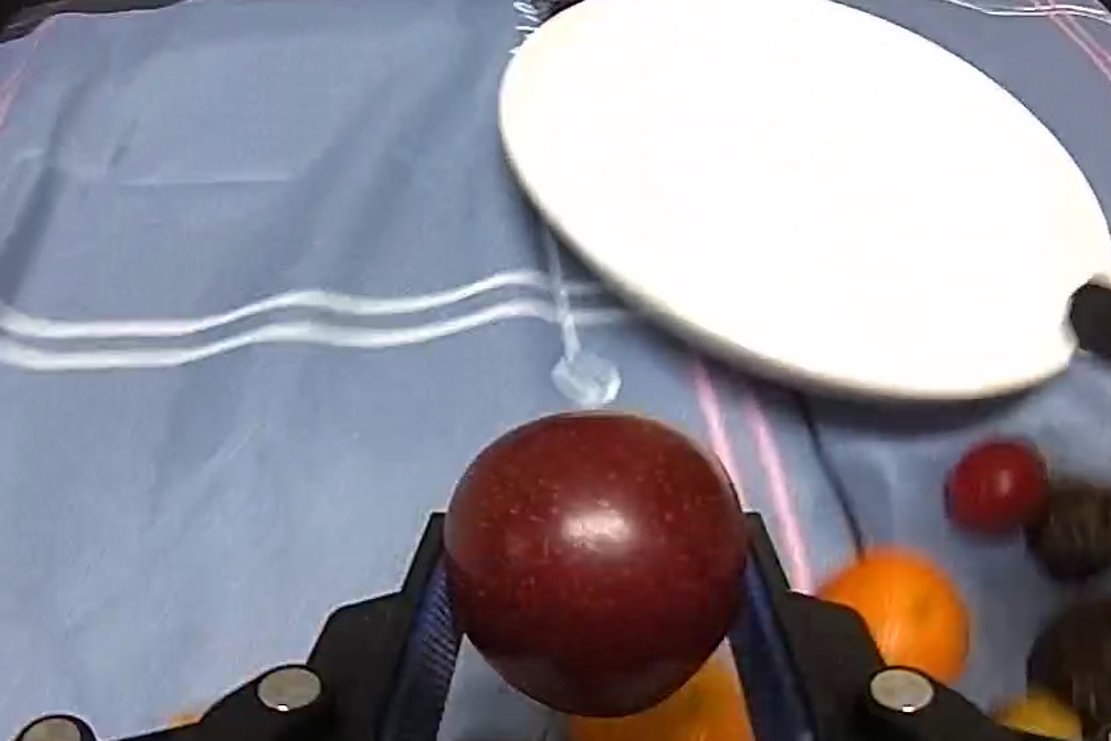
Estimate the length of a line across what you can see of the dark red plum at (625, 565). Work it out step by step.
Physical size ≈ 3.7 cm
Edge pixels: (446, 565), (743, 565)
Size in the image = 743 - 446 = 297 px
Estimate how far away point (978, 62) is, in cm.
43.5
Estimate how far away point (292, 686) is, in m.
0.071
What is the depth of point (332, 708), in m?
0.070
